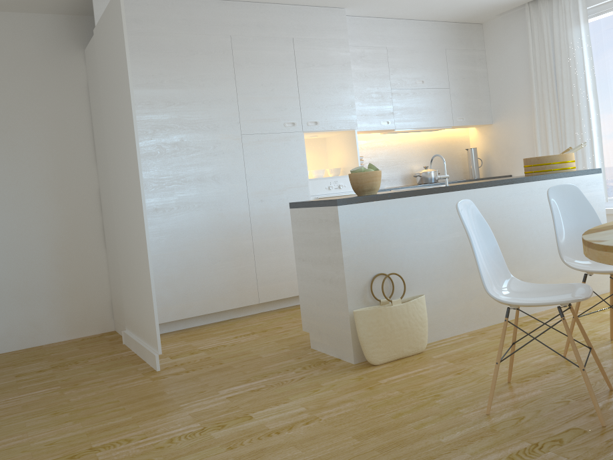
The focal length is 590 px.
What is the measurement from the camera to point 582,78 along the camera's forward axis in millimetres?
5590

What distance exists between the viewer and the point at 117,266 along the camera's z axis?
4719 mm

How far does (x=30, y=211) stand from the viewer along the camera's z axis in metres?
4.79

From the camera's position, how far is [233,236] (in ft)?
16.4

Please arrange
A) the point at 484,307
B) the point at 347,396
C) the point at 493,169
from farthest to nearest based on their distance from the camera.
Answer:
the point at 493,169 > the point at 484,307 > the point at 347,396

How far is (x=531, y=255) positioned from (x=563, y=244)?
1025 millimetres

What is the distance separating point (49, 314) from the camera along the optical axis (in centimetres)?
487

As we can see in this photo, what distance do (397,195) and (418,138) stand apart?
3.30 m

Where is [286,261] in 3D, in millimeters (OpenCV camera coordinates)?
(-176, 274, 5224)

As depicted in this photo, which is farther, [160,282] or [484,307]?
[160,282]

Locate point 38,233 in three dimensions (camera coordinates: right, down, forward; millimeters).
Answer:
(-2178, 25, 4820)

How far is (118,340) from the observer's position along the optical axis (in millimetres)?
4736

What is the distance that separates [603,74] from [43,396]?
17.7ft

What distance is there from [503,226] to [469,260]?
38 cm

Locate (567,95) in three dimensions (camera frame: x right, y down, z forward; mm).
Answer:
(2566, -1322, 5710)

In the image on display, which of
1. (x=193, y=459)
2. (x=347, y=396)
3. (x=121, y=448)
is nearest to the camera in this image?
(x=193, y=459)

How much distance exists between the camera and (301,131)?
529 centimetres

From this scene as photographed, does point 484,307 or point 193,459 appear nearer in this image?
point 193,459

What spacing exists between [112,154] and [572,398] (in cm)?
334

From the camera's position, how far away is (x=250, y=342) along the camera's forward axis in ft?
13.8

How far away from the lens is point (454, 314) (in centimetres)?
379

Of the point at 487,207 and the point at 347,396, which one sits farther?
the point at 487,207

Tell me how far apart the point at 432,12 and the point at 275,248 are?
117 inches
